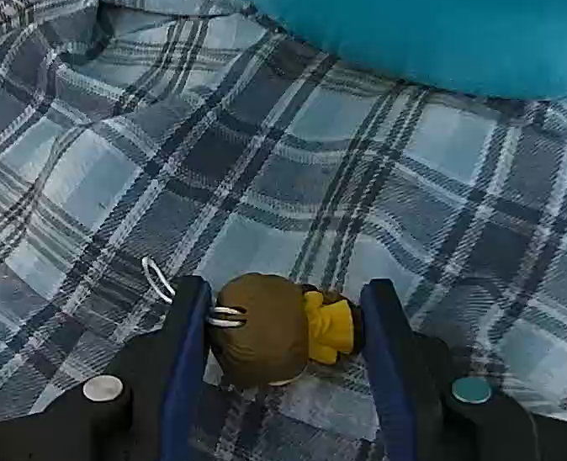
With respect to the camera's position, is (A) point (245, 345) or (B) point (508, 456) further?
(A) point (245, 345)

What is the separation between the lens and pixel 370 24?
14.6 cm

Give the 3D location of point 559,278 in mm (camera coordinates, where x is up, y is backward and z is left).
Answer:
(-16, -136, -81)

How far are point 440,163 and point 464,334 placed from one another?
0.059 metres

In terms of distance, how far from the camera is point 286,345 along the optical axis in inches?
4.42

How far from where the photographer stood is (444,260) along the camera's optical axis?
0.482 feet

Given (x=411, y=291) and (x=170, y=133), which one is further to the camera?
(x=170, y=133)

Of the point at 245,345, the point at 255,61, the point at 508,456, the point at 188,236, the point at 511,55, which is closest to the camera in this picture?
the point at 508,456

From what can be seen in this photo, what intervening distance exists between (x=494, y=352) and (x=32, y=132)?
0.582 ft

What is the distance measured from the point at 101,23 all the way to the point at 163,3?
0.031 meters

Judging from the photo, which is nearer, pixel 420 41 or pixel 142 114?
pixel 420 41

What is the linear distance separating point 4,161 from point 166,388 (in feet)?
0.444

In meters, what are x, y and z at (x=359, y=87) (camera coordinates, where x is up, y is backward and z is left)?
(0.052, -0.182, -0.028)

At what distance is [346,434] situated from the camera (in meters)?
0.124

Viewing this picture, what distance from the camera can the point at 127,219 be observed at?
15.9 cm

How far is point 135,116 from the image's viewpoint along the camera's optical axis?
16.5 centimetres

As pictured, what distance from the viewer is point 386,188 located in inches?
6.29

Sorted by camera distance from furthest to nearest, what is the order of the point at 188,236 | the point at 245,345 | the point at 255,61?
1. the point at 255,61
2. the point at 188,236
3. the point at 245,345

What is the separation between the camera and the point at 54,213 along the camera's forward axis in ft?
0.501

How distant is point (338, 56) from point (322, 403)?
12.1 cm

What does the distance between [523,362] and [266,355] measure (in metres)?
0.069

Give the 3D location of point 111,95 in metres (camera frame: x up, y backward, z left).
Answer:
(0.047, -0.172, 0.061)

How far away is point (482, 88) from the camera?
16.0 cm
